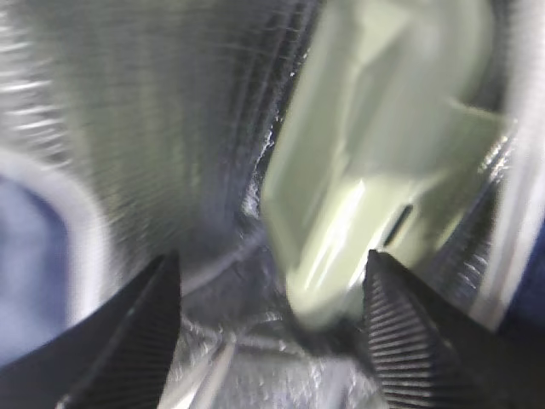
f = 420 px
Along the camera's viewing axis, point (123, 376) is 78mm out.
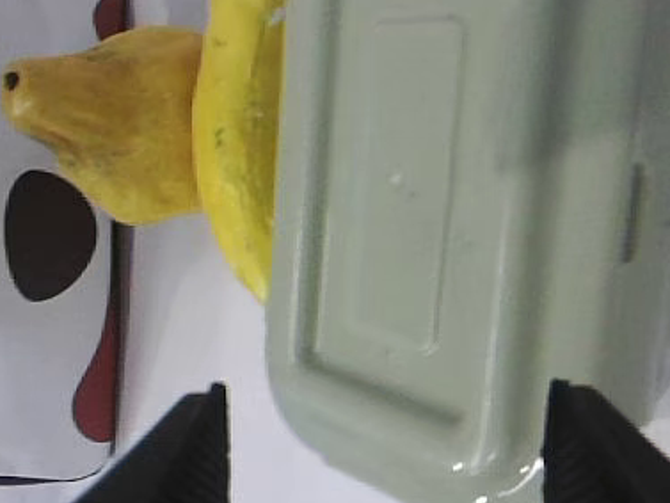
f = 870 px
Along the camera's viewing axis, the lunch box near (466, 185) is 176mm out.
